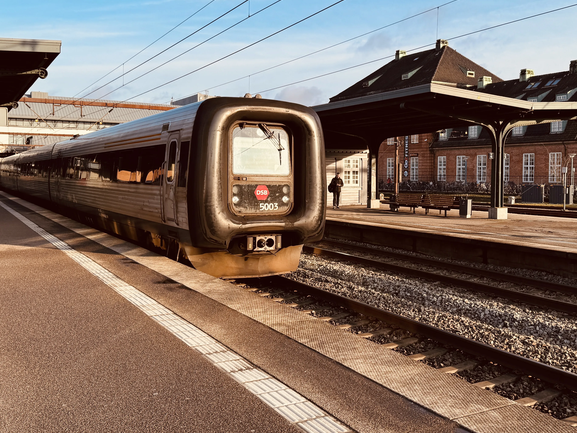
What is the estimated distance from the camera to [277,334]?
20.1 feet

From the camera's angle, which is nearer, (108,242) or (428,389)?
(428,389)

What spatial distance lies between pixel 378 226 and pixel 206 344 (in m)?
11.0

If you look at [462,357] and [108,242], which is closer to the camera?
[462,357]

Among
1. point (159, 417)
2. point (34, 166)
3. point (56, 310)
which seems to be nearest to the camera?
point (159, 417)

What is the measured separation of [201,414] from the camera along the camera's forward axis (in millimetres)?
4156

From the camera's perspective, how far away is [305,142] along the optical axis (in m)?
9.10

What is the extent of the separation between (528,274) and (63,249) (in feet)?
30.7

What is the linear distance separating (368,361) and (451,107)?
15.1 metres

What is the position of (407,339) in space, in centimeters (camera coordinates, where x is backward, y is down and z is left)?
(-648, 136, -132)

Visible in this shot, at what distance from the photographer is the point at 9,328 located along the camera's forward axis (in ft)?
21.2

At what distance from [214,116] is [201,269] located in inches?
95.9

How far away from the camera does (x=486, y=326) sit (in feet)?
24.0

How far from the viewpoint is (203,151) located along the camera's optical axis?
8.33 m

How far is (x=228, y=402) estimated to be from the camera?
4.35m

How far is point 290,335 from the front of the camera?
622 cm

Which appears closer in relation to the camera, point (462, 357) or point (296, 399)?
point (296, 399)

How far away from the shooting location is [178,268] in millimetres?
10068

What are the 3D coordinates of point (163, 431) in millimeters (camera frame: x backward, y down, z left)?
(-3917, 1378, 797)

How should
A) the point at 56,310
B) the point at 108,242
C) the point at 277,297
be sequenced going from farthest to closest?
1. the point at 108,242
2. the point at 277,297
3. the point at 56,310

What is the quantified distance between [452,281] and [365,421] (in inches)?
245

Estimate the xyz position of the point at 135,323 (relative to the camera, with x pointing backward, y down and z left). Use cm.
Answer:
(-656, 115, 165)

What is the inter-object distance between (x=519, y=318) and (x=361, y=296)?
2.53 m
